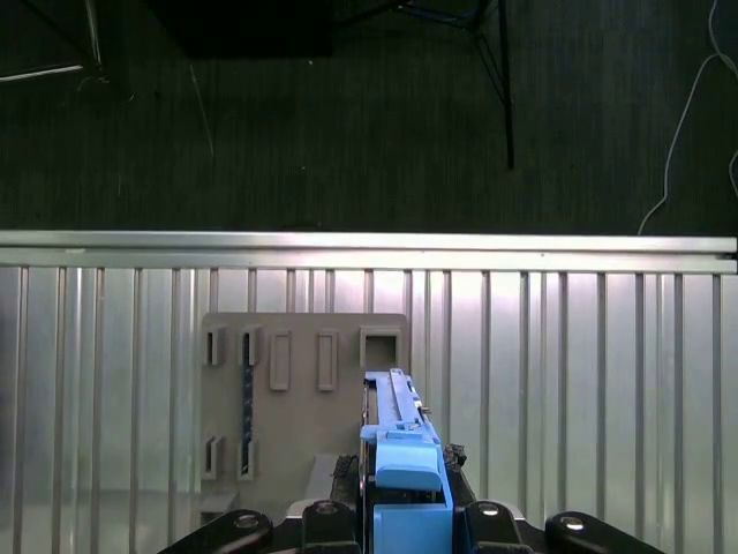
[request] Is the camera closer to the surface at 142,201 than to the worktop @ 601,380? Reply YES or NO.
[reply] NO
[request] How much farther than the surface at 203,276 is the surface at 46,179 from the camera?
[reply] 78.2 centimetres
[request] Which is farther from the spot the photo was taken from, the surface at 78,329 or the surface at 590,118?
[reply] the surface at 590,118
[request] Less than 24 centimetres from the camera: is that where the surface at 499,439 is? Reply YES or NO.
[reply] NO
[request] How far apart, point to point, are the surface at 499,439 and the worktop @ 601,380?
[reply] 11.9 centimetres
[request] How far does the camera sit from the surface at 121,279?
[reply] 46.1 centimetres
